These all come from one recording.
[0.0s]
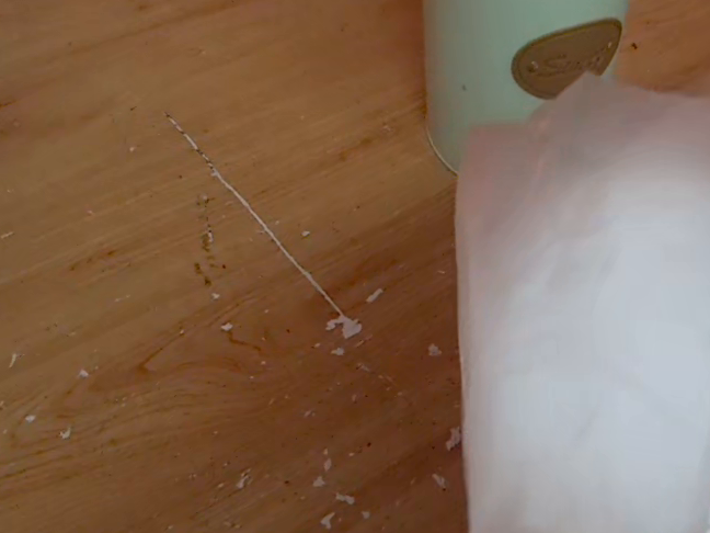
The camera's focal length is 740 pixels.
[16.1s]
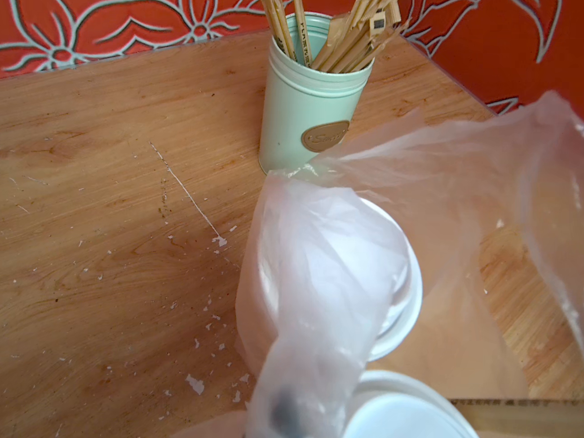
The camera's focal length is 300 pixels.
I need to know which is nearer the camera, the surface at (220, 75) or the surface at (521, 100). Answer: the surface at (220, 75)
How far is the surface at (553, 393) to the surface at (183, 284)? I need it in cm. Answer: 39.8 centimeters
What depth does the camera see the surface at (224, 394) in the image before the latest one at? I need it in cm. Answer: 36.3 centimeters
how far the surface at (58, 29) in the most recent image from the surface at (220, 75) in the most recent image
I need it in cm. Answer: 23.2 centimeters
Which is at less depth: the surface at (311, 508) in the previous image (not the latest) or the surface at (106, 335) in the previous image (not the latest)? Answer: the surface at (311, 508) in the previous image (not the latest)
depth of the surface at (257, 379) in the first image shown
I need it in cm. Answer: 36.5 centimeters
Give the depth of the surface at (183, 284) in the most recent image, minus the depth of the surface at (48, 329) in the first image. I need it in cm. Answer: -8.2 centimeters
